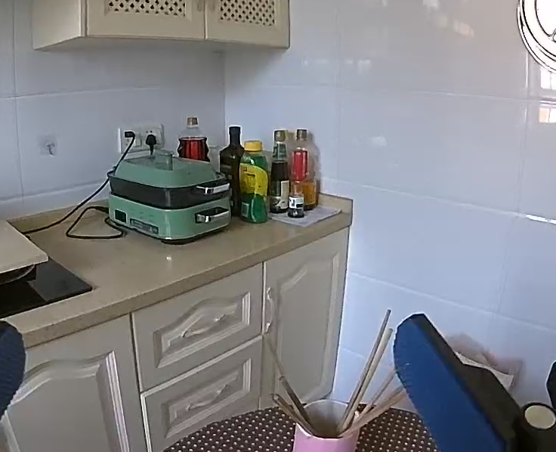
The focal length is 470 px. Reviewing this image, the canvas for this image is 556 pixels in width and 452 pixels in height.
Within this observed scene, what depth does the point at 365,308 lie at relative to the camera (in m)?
1.529

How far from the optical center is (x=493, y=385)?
9.1 cm

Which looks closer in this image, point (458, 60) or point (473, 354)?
point (458, 60)

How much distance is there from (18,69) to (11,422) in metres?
0.935

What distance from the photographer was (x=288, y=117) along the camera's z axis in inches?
61.55

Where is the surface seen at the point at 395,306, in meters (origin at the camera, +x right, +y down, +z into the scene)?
(0.379, 0.257, 1.449)

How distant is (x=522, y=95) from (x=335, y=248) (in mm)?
728

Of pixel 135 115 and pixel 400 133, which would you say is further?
pixel 135 115

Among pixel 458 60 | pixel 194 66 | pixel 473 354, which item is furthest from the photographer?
pixel 194 66

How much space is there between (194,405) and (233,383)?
0.135m

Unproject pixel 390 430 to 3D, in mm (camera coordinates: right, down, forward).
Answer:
(181, 314, 659)

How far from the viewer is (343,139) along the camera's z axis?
144.5 cm

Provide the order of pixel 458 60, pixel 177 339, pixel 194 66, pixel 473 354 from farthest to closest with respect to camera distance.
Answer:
pixel 194 66, pixel 473 354, pixel 458 60, pixel 177 339

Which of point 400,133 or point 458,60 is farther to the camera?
point 400,133

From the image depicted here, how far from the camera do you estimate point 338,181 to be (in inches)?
58.61

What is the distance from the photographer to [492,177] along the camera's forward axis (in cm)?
116.4

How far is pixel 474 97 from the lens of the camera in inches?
45.05

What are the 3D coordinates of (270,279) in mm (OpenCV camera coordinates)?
(-18, 141, 1240)

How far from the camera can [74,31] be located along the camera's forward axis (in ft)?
3.095

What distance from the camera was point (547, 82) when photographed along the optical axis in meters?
1.003

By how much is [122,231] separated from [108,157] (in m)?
0.294

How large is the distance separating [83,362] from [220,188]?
53.9cm

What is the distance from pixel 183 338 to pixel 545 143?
1016 mm
